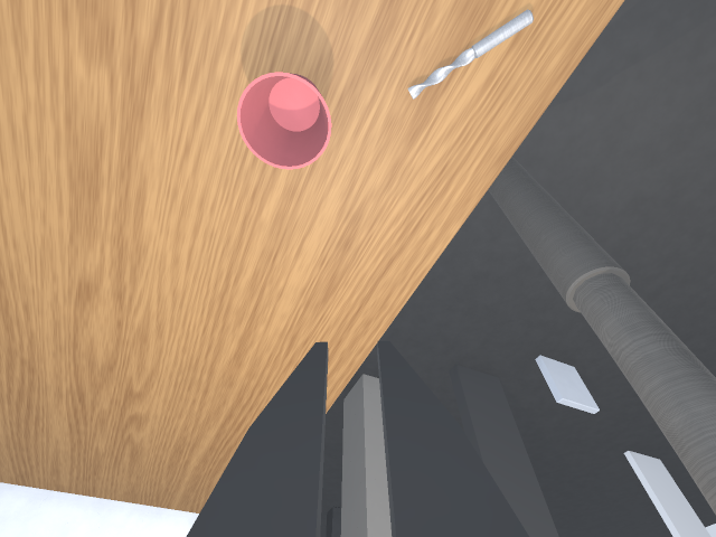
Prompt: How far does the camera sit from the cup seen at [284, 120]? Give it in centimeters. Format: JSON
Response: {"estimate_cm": 41.3}

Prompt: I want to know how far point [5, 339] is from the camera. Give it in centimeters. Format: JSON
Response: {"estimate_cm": 62.1}

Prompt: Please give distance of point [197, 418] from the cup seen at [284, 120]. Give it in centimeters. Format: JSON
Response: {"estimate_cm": 64.7}

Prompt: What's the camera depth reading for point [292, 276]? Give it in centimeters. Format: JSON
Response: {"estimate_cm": 55.0}

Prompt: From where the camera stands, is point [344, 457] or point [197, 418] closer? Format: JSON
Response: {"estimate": "point [197, 418]"}

